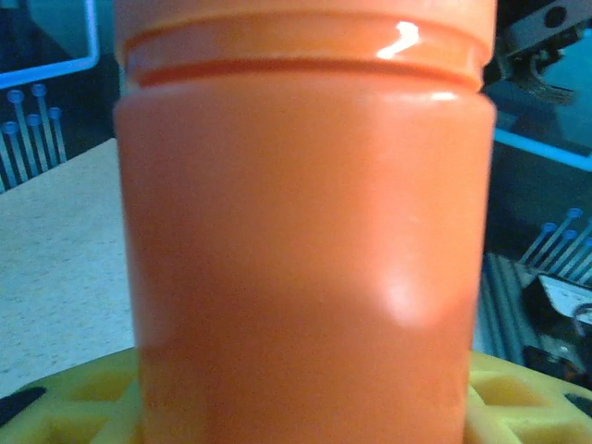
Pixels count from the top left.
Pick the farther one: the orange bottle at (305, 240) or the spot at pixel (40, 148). spot at pixel (40, 148)
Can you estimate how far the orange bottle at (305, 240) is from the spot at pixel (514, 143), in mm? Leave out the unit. 634
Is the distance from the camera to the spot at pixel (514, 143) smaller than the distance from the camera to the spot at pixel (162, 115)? No
